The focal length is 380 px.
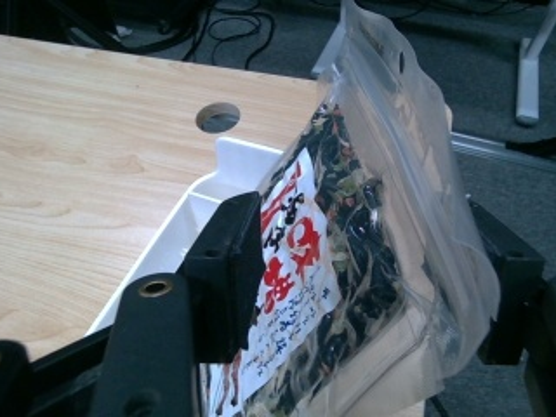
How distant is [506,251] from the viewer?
0.071m

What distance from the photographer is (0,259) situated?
0.351 meters

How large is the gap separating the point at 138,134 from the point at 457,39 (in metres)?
1.478

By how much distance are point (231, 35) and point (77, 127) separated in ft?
4.298

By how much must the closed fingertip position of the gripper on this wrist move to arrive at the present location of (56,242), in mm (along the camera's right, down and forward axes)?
(-216, 24, 244)

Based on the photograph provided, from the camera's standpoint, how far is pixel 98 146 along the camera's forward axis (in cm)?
41.8

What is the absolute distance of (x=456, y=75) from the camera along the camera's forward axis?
1332 mm

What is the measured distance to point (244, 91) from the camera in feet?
1.467

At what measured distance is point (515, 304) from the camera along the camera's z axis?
7.1 centimetres

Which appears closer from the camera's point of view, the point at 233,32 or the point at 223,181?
the point at 223,181

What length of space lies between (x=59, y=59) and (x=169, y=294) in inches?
22.04

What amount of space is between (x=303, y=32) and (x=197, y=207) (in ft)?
4.801

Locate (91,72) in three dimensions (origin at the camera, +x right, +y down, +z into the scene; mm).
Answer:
(-232, -171, 494)

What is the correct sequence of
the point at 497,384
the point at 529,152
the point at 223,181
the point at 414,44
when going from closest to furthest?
the point at 223,181 < the point at 497,384 < the point at 529,152 < the point at 414,44

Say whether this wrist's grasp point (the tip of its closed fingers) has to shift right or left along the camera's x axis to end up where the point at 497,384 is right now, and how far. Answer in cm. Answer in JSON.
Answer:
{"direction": "right", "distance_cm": 48.0}

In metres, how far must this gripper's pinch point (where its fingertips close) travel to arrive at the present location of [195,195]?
0.210

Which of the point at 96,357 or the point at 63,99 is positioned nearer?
the point at 96,357

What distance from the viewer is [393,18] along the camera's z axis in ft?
5.137

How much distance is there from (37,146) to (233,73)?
229 mm

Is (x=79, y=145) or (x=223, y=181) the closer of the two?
(x=223, y=181)

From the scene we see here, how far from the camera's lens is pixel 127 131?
428mm

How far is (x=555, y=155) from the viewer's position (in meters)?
1.069

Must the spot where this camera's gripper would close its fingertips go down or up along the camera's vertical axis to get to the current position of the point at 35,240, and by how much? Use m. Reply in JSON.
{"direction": "down", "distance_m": 0.022}

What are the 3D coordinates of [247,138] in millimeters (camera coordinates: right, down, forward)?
(-31, -75, 405)

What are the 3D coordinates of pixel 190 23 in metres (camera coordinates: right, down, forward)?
(-0.371, -0.795, 1.653)

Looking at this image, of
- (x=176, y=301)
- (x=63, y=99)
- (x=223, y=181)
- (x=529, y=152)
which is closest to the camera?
(x=176, y=301)

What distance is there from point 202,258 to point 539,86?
1595mm
